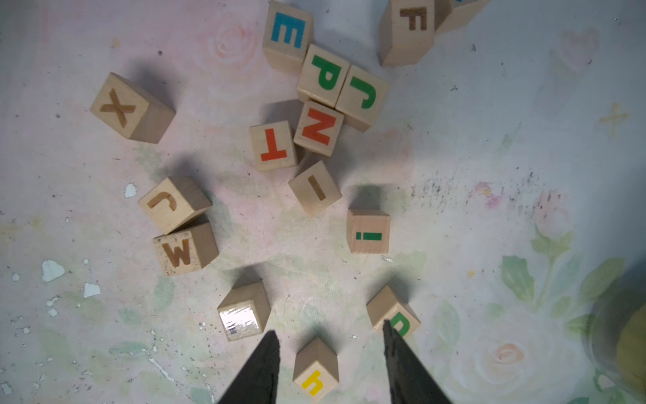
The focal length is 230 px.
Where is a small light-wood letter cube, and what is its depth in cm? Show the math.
Position in the image: (313, 186)
Edges: (304, 171), (326, 207)
Size in the image = √((326 − 304)² + (207 − 171)²) = 42 px
Physical size ≈ 3.0 cm
Distance from the camera = focal length × physical size ÷ size in the image = 230 × 3.0 ÷ 42 = 16.4 cm
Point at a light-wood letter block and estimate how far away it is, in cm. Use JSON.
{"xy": [315, 364], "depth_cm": 19.1}
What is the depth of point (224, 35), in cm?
17.9
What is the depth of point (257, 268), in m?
0.207
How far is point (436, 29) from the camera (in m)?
0.176
